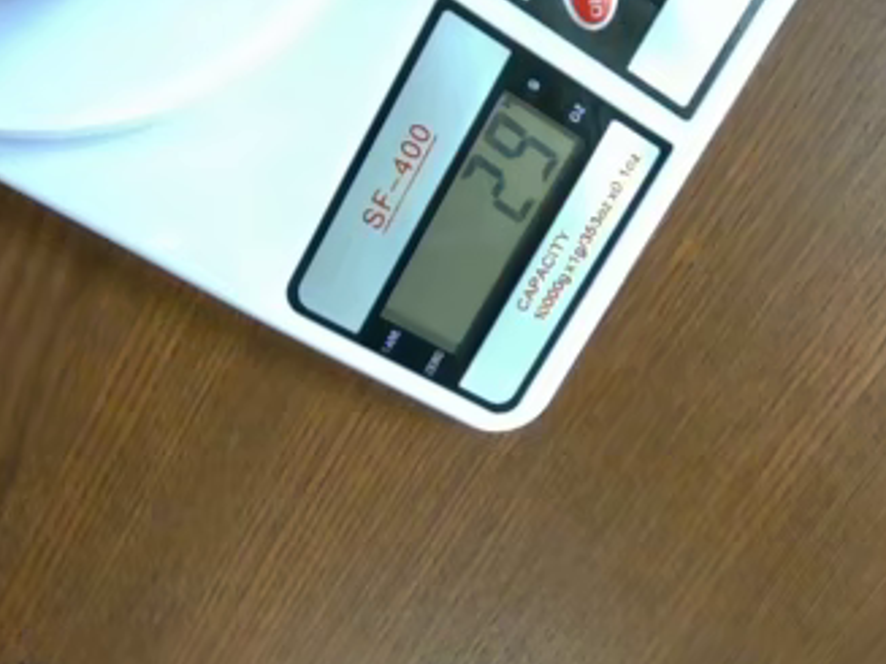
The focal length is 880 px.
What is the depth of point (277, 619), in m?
0.23
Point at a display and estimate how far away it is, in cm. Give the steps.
Pixel: (513, 174)
Edges: (415, 334), (546, 118)
Apparent size = √((546 - 415)² + (334 - 118)²) = 253 px
Real size ≈ 5.2 cm
Distance from the camera = focal length × real size / apparent size = 880 × 5.2 / 253 = 18.1 cm
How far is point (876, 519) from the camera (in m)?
0.23
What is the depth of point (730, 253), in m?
0.21
